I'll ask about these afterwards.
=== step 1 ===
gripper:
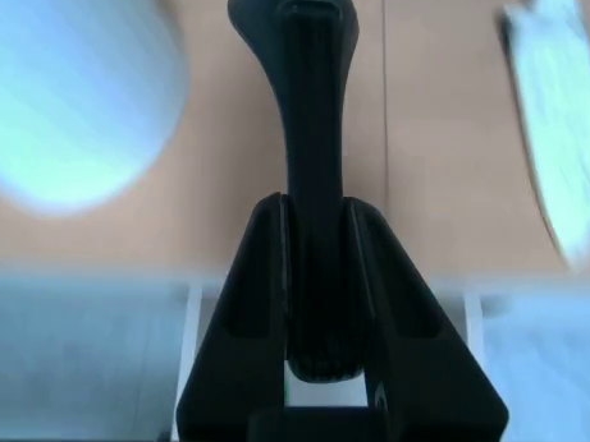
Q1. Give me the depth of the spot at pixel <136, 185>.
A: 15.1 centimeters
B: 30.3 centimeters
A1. B

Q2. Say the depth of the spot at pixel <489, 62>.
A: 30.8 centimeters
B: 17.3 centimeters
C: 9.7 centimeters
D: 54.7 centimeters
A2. A

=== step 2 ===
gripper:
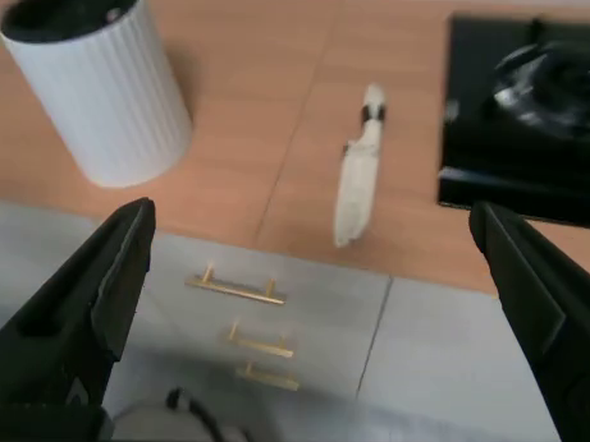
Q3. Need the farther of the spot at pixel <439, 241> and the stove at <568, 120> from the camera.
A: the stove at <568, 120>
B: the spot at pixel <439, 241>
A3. A

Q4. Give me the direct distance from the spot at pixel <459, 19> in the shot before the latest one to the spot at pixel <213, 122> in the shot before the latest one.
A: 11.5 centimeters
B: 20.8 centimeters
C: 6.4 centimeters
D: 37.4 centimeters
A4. B

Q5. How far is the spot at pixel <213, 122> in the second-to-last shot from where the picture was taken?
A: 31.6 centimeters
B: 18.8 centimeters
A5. A

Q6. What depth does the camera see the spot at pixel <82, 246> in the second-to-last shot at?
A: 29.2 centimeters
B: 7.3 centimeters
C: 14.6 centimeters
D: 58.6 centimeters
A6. A

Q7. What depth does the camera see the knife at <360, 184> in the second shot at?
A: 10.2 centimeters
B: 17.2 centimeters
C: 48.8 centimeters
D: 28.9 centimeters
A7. C

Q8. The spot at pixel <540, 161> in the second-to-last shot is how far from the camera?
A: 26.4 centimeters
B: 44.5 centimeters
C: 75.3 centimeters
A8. A

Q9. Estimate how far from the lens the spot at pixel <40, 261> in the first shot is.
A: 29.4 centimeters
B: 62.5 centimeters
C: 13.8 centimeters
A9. A

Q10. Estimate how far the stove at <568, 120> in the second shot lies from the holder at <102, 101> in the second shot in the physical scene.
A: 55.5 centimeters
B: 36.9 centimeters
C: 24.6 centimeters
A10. A

